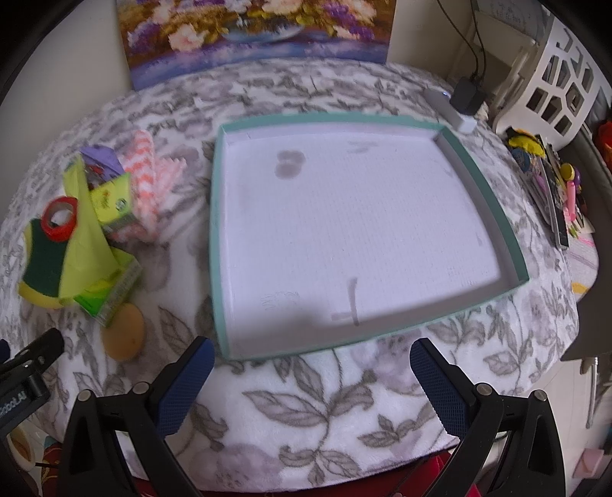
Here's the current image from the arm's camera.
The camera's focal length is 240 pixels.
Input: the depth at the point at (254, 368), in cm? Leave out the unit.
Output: 15.7
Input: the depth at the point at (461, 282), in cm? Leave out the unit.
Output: 19.1
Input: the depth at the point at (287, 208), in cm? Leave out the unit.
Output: 20.5
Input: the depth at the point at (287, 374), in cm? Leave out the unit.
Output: 15.7
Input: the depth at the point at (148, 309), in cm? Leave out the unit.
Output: 16.5
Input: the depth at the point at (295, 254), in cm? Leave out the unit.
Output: 19.0
